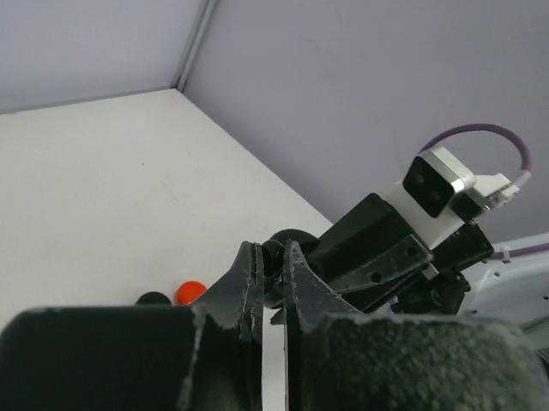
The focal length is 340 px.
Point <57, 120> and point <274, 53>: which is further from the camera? Point <274, 53>.
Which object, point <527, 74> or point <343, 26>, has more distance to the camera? Point <343, 26>.
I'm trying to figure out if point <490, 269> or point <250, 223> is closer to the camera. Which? Point <490, 269>.
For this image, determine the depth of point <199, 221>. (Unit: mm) 612 millimetres.
